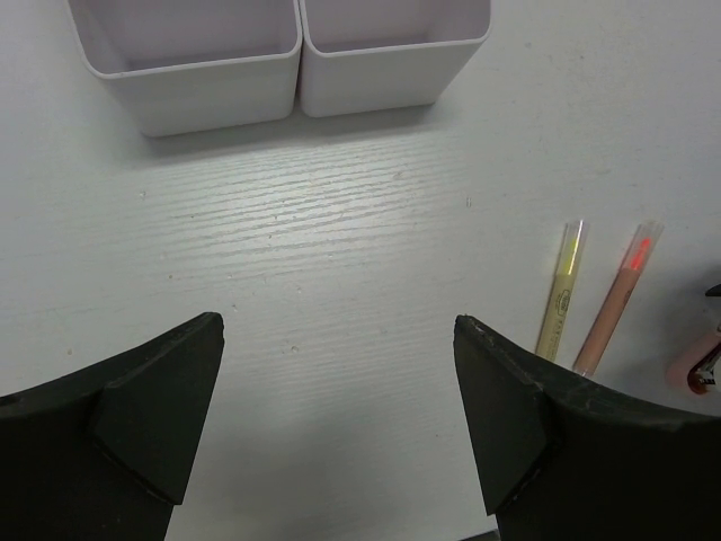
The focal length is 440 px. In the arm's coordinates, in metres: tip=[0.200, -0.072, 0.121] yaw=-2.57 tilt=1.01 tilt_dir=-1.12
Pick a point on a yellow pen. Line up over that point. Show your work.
Yellow pen: at (575, 239)
Going straight down, the gripper lands at: (307, 325)
Offset right in the image ≈ 0.174 m
Offset up in the image ≈ 0.057 m
Image right, in the arm's axes = (cos(yaw), sin(yaw)) = (cos(-2.57), sin(-2.57)) = (-0.841, -0.541)
Image up, in the arm's axes = (-sin(yaw), cos(yaw)) = (0.541, -0.841)
Move = offset right × image right + offset up × image up = 0.174 × (-0.841, -0.541) + 0.057 × (0.541, -0.841) = (-0.115, -0.142) m
Goal = tip + move = (0.200, -0.072) + (-0.115, -0.142) = (0.085, -0.214) m
Length of the move = √((-0.115)² + (-0.142)²) = 0.183 m
Lined up already (within 0.02 m)? 0.183 ≥ 0.02, so no
